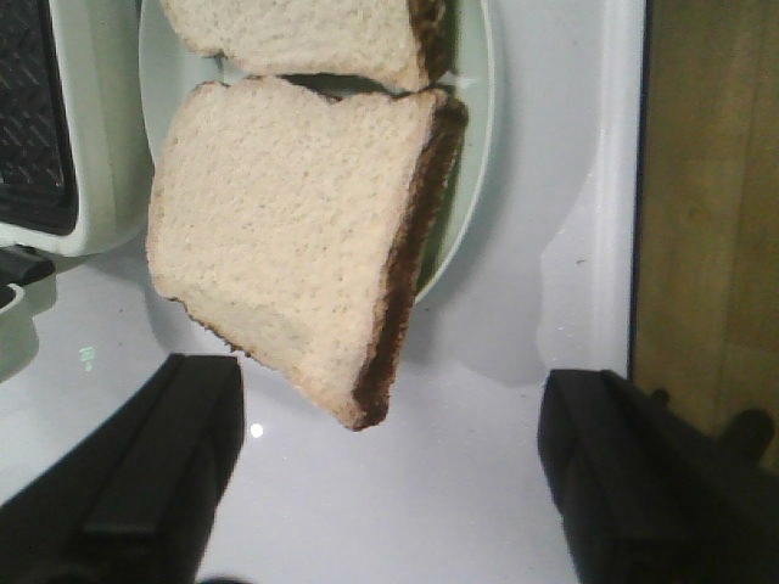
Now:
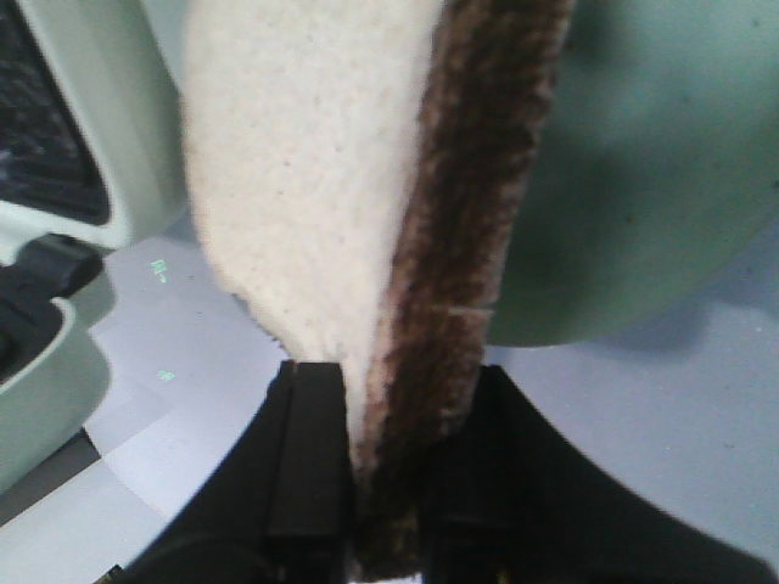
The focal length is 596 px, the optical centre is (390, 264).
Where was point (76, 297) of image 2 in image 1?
[27, 287]
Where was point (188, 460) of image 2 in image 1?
hidden
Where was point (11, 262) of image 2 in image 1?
out of view
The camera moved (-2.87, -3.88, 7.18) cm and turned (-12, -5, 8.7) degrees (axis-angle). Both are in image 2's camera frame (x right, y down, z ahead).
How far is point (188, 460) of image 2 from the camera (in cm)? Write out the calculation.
In image 1: hidden, so can't triangulate
Depth by eye: about 49.9 cm
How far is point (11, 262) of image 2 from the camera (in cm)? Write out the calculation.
In image 1: out of view, so can't triangulate
Depth by eye: about 24.1 cm
